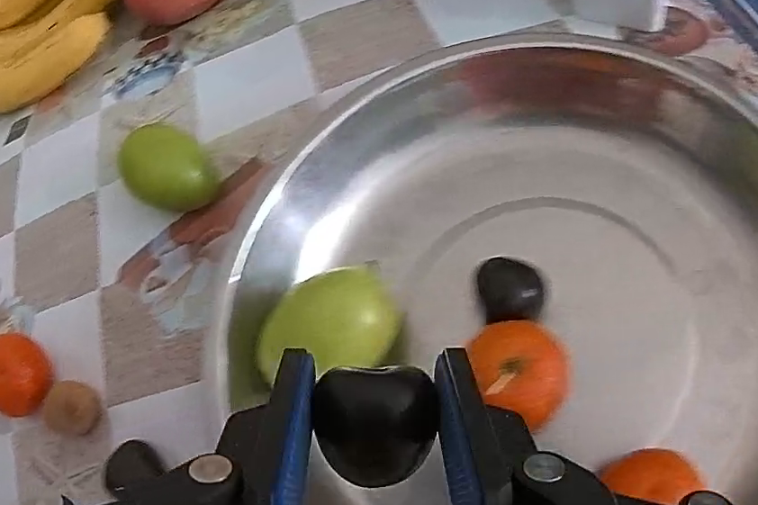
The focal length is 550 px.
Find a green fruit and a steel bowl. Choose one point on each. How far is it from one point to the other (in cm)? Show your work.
Green fruit: at (343, 313), depth ≈ 17.8 cm
Steel bowl: at (708, 310), depth ≈ 17.9 cm
Offset across the image ≈ 13.7 cm
Depth offset = 17.9 - 17.8 = 0.1 cm
Straight-line distance = √(offset across the image² + depth offset²) = √(13.7² + 0.1²) = 13.7 cm
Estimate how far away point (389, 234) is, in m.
0.227
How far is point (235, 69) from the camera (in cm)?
30.0
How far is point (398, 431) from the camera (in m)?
0.107
